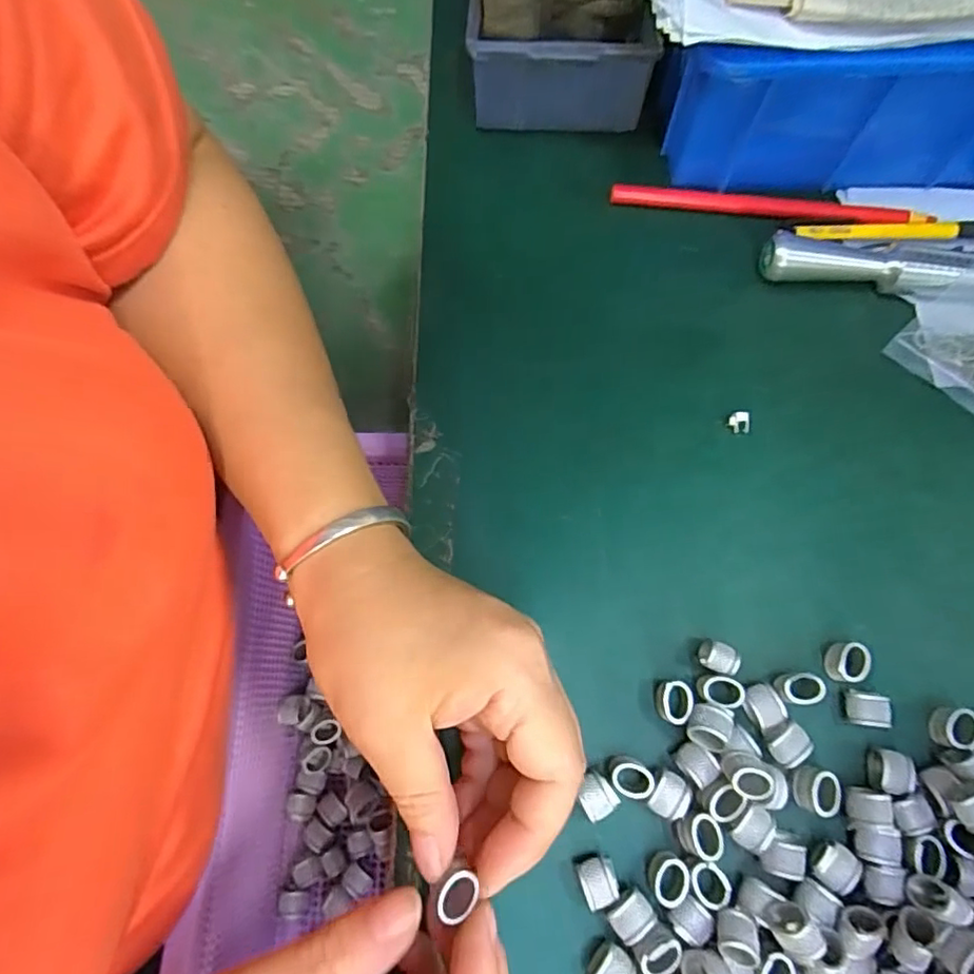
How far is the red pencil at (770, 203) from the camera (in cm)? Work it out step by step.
Edge pixels: (610, 193), (930, 220)
True size across the view ~ 16.9 cm
Size in pixels = sqrt((930 - 610)**2 + (220 - 193)**2) = 321 px
Focal length ~ 610 px
Depth = focal length * true size / size in pixels = 610 * 16.9 / 321 = 32.1 cm
